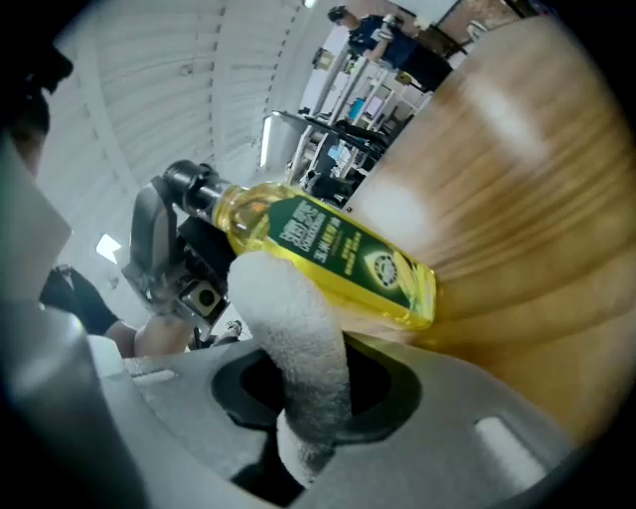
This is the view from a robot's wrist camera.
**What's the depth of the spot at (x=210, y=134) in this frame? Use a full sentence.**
From the lens, the spot at (x=210, y=134) is about 1638 millimetres away.

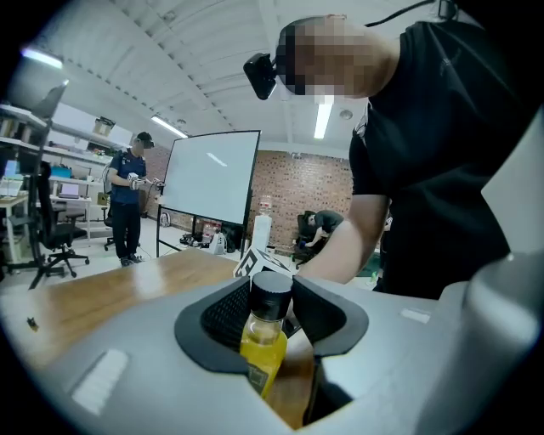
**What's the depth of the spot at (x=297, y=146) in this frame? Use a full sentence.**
From the lens, the spot at (x=297, y=146) is about 2934 millimetres away.

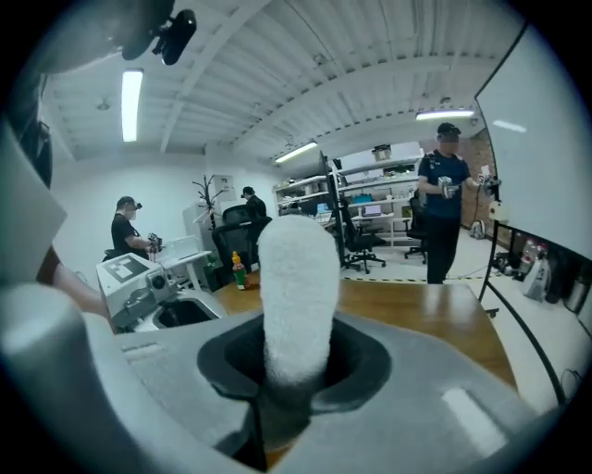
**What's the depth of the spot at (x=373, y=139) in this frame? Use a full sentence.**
From the lens, the spot at (x=373, y=139) is about 2716 millimetres away.

